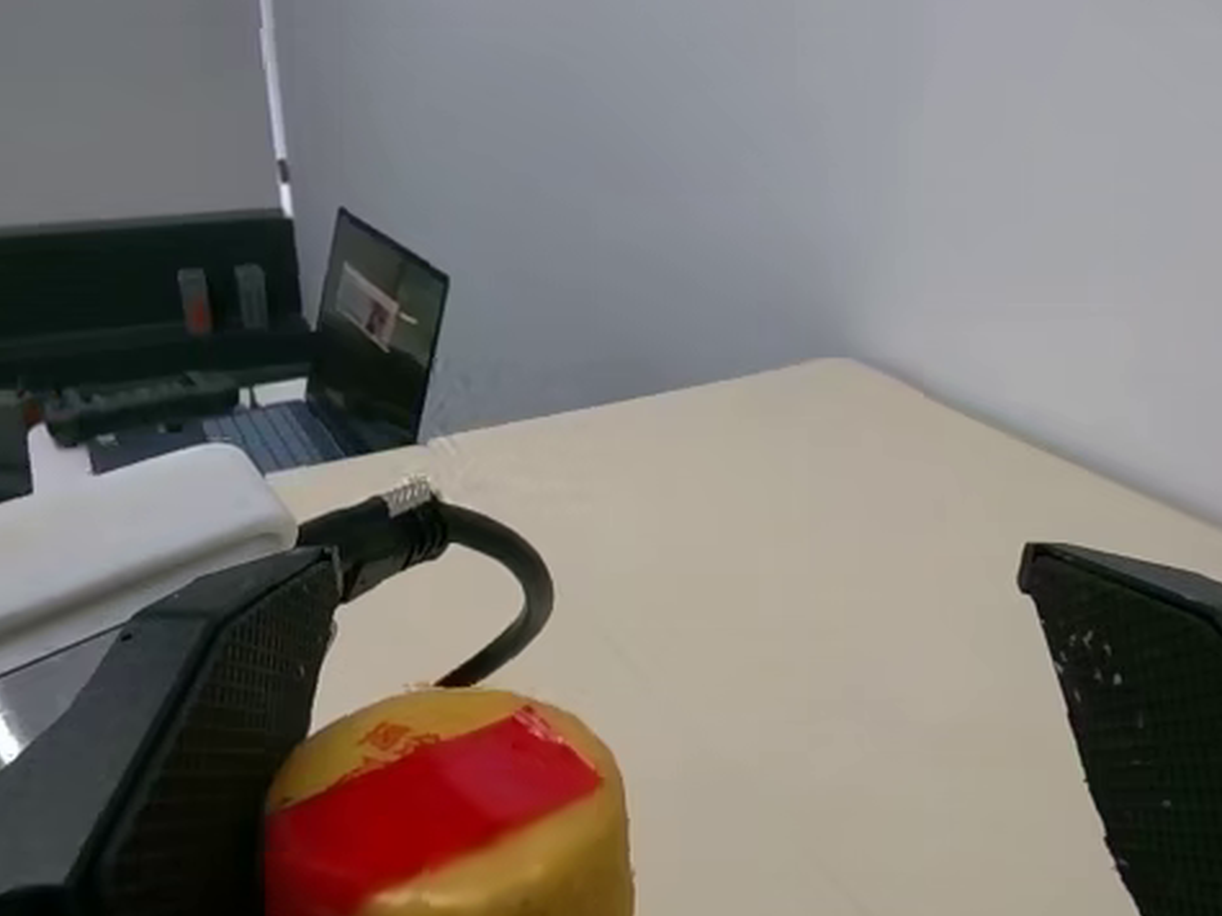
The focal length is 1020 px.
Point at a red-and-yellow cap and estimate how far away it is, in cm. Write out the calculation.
Position in the image: (446, 870)
Edges: (266, 892), (634, 892)
Size in the image = 634 - 266 = 368 px
Physical size ≈ 2.8 cm
Depth = focal length * physical size / size in the image = 1020 * 2.8 / 368 = 7.8 cm
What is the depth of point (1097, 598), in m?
0.090
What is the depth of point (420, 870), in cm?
7.1
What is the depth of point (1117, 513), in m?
0.614
